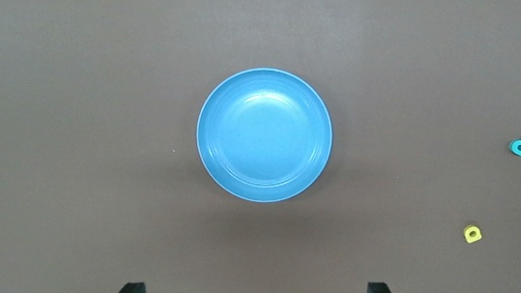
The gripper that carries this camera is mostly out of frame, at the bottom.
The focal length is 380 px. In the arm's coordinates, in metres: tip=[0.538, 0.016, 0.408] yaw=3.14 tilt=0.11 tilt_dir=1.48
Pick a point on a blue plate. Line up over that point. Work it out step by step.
Blue plate: at (264, 126)
Going straight down, the gripper lands at: (276, 138)
Error right in the picture ≈ -0.018 m
Error up in the picture ≈ 0.018 m
Picture right, in the arm's axes = (cos(yaw), sin(yaw)) = (cos(3.14), sin(3.14)) = (-1.000, 0.002)
Picture up, in the arm's axes = (-sin(yaw), cos(yaw)) = (-0.002, -1.000)
Move = error right × picture right + error up × picture up = -0.018 × (-1.000, 0.002) + 0.018 × (-0.002, -1.000) = (0.018, -0.018) m
Target = tip + move = (0.538, 0.016) + (0.018, -0.018) = (0.556, -0.002) m
Distance to move = √(0.018² + (-0.018)²) = 0.025 m
Already lined up (within 0.02 m)? 0.025 ≥ 0.02, so no
